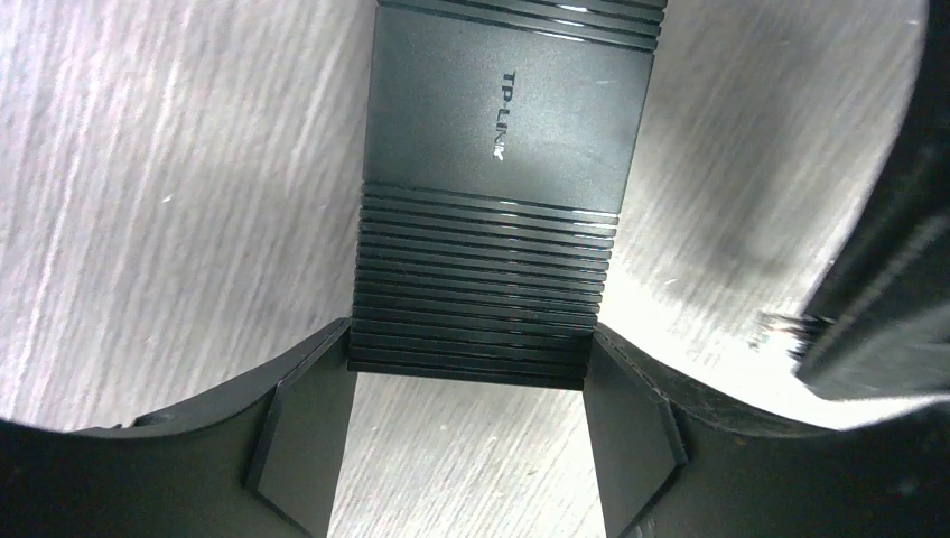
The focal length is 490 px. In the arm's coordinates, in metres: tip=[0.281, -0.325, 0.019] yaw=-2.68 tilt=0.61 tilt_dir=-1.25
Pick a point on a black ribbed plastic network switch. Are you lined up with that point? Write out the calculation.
Black ribbed plastic network switch: pixel (505, 123)
Spot straight below the gripper: (464, 329)
Gap right in the picture ~ 0.009 m
Gap up in the picture ~ 0.060 m
Picture right, in the arm's axes = (cos(yaw), sin(yaw)) = (cos(-2.68), sin(-2.68)) = (-0.895, -0.445)
Picture up, in the arm's axes = (-sin(yaw), cos(yaw)) = (0.445, -0.895)
Move = gap right * picture right + gap up * picture up = 0.009 * (-0.895, -0.445) + 0.060 * (0.445, -0.895) = (0.019, -0.058) m
Target = tip + move = (0.281, -0.325) + (0.019, -0.058) = (0.300, -0.383) m
Length of the move = sqrt(0.019**2 + (-0.058)**2) = 0.061 m
Lined up (within 0.02 m)? 0.061 >= 0.02, so no
